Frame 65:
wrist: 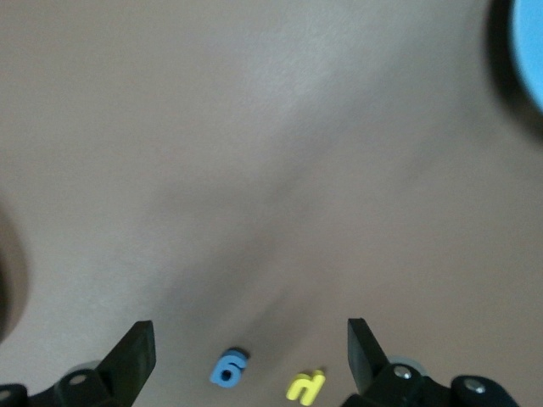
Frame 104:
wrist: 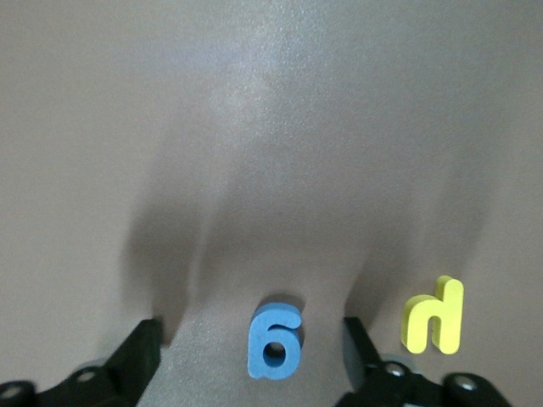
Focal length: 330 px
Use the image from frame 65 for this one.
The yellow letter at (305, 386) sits 11.4 inches from the camera.
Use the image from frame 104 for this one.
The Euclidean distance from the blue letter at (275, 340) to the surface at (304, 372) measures 1.0 inches.
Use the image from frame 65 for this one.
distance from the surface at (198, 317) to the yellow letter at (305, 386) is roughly 4.5 inches
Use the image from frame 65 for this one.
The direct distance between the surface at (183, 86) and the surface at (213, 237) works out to 4.8 inches.
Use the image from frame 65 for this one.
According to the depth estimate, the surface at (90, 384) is 4.0 inches from the camera.
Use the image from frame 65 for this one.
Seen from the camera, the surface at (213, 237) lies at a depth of 10.7 inches.
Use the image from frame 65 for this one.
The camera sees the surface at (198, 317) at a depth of 11.2 inches.
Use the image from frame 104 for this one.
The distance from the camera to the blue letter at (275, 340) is 5.6 inches.
